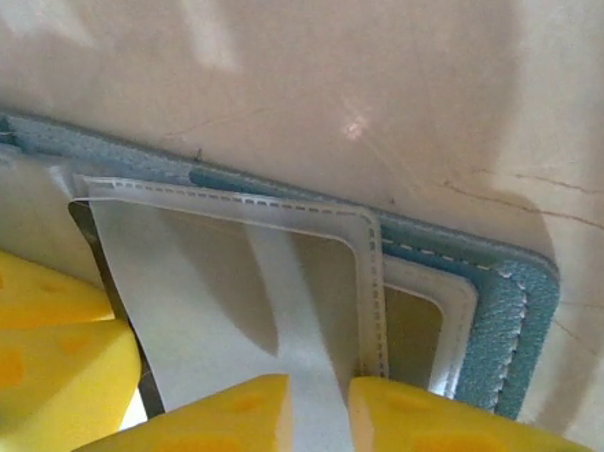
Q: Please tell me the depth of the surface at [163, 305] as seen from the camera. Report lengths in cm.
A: Approximately 10.3cm.
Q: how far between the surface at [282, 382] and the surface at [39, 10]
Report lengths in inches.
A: Approximately 2.9in.
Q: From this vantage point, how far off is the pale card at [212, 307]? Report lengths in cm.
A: Approximately 9.8cm.
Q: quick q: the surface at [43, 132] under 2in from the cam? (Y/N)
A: N.
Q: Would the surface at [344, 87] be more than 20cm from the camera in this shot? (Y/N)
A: N.
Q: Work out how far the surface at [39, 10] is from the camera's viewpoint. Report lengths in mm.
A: Approximately 89mm.
